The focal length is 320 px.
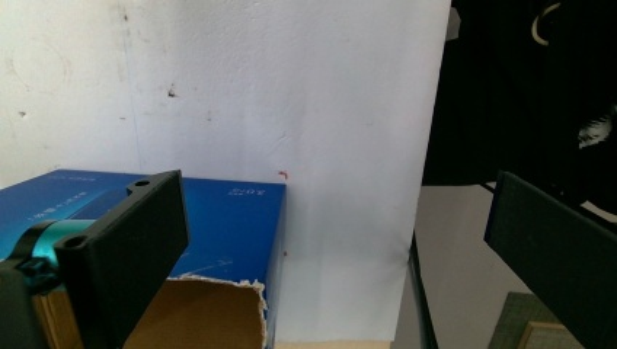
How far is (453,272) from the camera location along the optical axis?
1.11m

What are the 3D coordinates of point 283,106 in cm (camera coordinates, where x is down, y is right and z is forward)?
(-6.7, -2.5, 31.2)

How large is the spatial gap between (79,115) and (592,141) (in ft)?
1.82

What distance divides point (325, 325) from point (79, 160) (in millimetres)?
340

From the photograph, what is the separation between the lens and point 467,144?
0.39 m

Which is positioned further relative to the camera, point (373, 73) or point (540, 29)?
point (540, 29)

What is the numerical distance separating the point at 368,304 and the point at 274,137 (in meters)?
0.23

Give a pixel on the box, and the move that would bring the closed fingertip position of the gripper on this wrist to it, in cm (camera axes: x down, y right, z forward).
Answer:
(217, 218), offset (2.8, -8.3, 14.2)

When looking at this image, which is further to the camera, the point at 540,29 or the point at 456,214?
the point at 456,214

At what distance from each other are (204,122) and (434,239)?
0.95 m

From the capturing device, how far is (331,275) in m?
0.37

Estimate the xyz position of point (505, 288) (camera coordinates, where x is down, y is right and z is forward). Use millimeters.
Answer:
(411, 708, 1128)

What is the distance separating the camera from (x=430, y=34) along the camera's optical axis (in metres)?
0.29

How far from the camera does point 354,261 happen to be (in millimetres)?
366

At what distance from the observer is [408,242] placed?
35.9 centimetres

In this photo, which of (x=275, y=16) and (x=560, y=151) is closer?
(x=275, y=16)

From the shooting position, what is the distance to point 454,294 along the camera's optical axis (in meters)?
1.14

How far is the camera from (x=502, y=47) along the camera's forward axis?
0.37 meters
